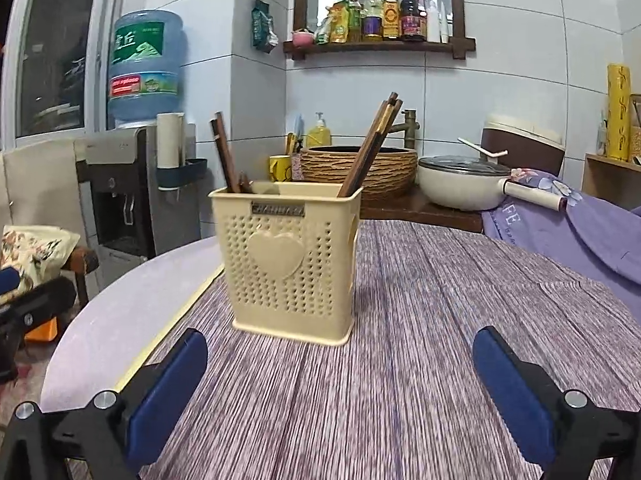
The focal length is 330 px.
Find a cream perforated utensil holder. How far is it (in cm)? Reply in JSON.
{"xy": [286, 237], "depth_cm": 29.9}
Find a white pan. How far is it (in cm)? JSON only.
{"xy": [466, 183], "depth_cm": 81.5}
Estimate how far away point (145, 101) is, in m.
0.880
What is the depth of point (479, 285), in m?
0.449
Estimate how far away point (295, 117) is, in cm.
131.5
